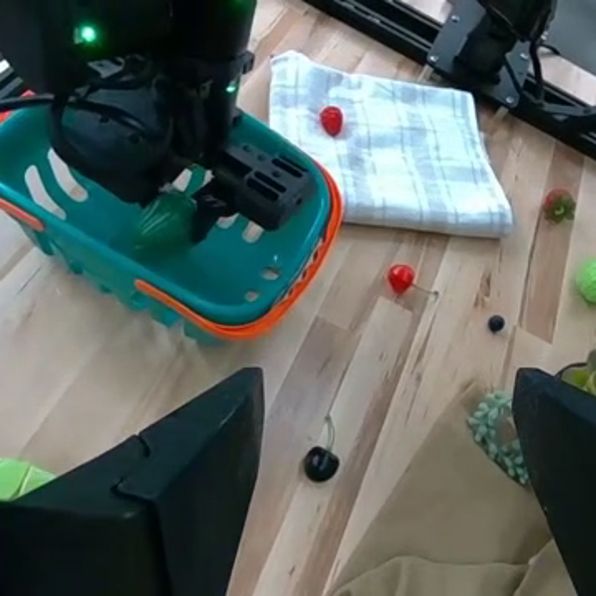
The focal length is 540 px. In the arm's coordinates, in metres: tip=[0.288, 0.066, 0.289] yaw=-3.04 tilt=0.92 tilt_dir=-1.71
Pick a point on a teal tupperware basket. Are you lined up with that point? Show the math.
Teal tupperware basket: pixel (312, 211)
Going straight down, the gripper lands at: (236, 552)
Offset right in the picture ≈ 0.024 m
Offset up in the picture ≈ 0.233 m
Picture right, in the arm's axes = (cos(yaw), sin(yaw)) = (cos(-3.04), sin(-3.04)) = (-0.995, -0.101)
Picture up, in the arm's axes = (-sin(yaw), cos(yaw)) = (0.101, -0.995)
Move = offset right × picture right + offset up × picture up = 0.024 × (-0.995, -0.101) + 0.233 × (0.101, -0.995) = (0.000, -0.234) m
New position = tip + move = (0.288, 0.066) + (0.000, -0.234) = (0.288, -0.168) m
Length of the move = √(0.000² + (-0.234)²) = 0.234 m
Lined up (within 0.02 m)? 0.234 ≥ 0.02, so no
